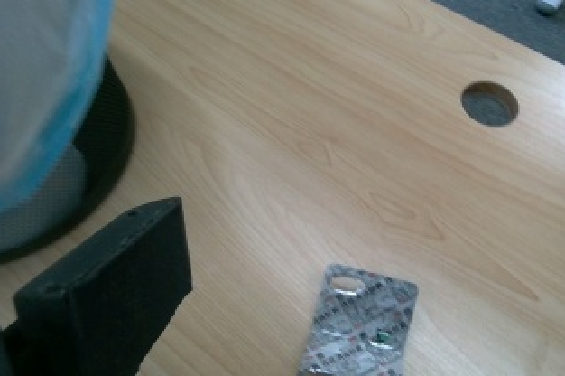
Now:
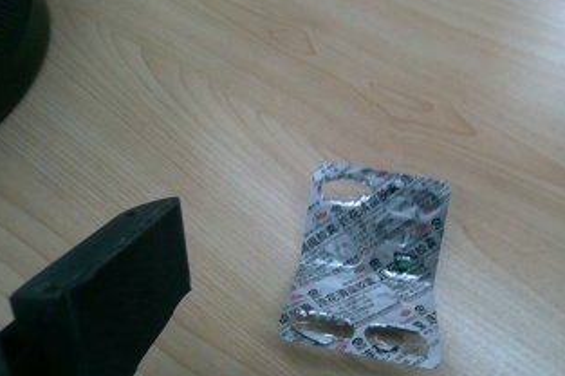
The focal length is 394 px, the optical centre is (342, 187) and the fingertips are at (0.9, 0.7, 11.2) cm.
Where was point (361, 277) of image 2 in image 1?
[352, 344]
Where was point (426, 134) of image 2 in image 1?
[408, 237]
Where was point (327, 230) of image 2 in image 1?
[332, 310]
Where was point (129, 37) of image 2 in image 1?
[193, 140]
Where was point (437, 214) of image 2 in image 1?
[408, 305]
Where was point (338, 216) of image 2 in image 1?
[340, 301]
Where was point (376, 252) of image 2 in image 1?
[364, 328]
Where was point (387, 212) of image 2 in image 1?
[373, 301]
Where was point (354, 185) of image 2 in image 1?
[353, 281]
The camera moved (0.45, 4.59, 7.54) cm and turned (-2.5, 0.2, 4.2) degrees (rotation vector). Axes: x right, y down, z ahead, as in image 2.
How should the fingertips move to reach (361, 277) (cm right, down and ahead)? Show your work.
Match in image 1: (352, 344)
Lens distortion: small
With the camera's turn undone = (352, 344) rotated by (2.5, -0.2, -4.2) degrees = (361, 323)
Disparity in y = 323 - 277 = 46 px
Pixels from centre = 323 - 187 = 136 px
Depth = (focal length × move down - pixels from centre × move ahead) / disparity = (394 × 4.59 - 136 × 7.54) / 46 = (1808.46 - 1025.44) / 46 = 783.02 / 46 = 17.0 cm
Right of the camera = (x - centre x) × depth / focal length = (361 - 342) × 17.0 / 394 = 0.8 cm
Down from the camera = (y - centre y) × depth / focal length = (277 - 187) × 17.0 / 394 = 3.9 cm
From the fingertips = (right, down, depth) - fingertips = (0.8, 3.9, 17.0) - (0.9, 0.7, 11.2) = (-0.1, 3.2, 5.8) cm
Between the fingers? no
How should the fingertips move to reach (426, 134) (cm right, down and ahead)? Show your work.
Match in image 1: (408, 237)
Lens distortion: small
With the camera's turn undone = (408, 237) rotated by (2.5, -0.2, -4.2) degrees = (409, 215)
Disparity in y = 215 - 134 = 81 px
Pixels from centre = 215 - 187 = 28 px
Depth = (focal length × move down - pixels from centre × move ahead) / disparity = (394 × 4.59 - 28 × 7.54) / 81 = (1808.46 - 211.12) / 81 = 1597.34 / 81 = 19.7 cm
Right of the camera = (x - centre x) × depth / focal length = (426 - 342) × 19.7 / 394 = 4.2 cm
Down from the camera = (y - centre y) × depth / focal length = (134 - 187) × 19.7 / 394 = -2.6 cm
From the fingertips = (right, down, depth) - fingertips = (4.2, -2.6, 19.7) - (0.9, 0.7, 11.2) = (3.3, -3.3, 8.5) cm
Between the fingers? no
